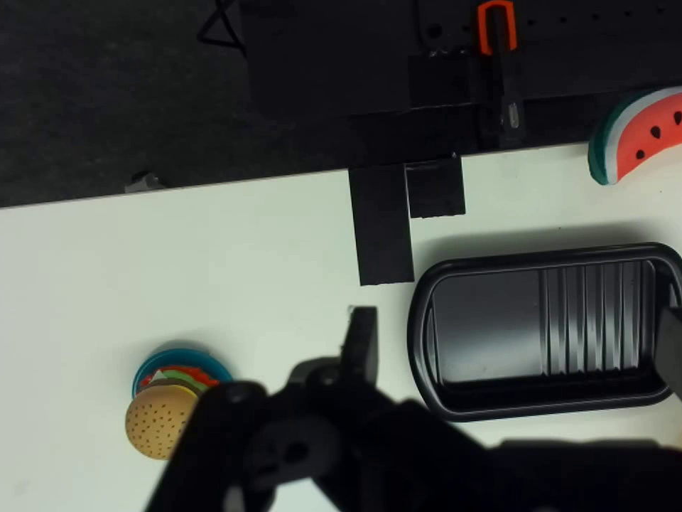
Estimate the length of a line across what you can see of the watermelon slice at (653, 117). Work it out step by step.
True span ≈ 4.7 cm
Edge pixels: (644, 95), (666, 149)
Span in the image = √((666 − 644)² + (149 − 95)²) = 58 px
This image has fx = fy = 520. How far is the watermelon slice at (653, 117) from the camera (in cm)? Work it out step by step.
Distance from the camera = focal length × true span ÷ span in the image = 520 × 4.7 ÷ 58 = 42.1 cm
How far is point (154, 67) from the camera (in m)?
1.158
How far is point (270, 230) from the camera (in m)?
0.469
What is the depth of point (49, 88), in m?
1.162
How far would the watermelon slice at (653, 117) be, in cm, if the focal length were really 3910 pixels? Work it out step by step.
Distance from the camera = focal length × true span ÷ span in the image = 3910 × 4.7 ÷ 58 = 316.8 cm
